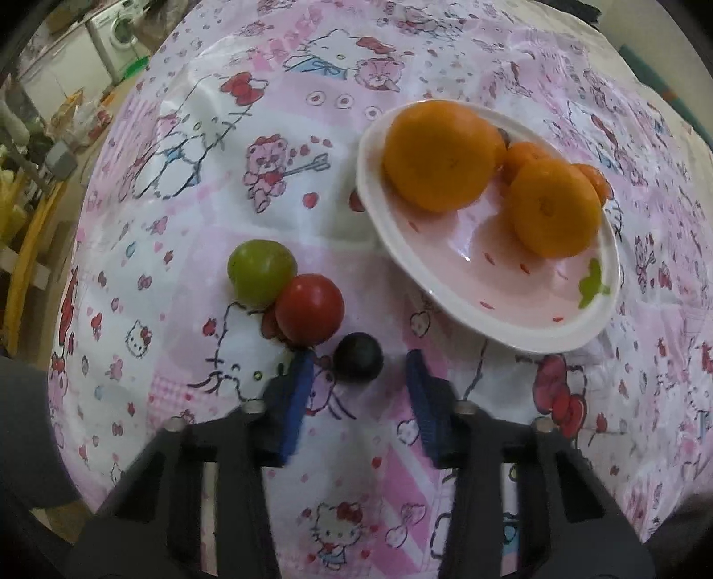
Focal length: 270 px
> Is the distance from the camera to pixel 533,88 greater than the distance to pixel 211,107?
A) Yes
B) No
A) Yes
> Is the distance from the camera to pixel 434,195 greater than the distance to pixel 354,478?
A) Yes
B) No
A) Yes
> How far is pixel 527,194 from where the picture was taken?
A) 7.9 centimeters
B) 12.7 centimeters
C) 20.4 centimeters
B) 12.7 centimeters
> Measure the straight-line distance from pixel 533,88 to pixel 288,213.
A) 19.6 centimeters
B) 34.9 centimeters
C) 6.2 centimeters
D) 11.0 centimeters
B) 34.9 centimeters
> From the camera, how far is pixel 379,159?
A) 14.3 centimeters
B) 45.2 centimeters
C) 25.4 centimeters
A) 14.3 centimeters
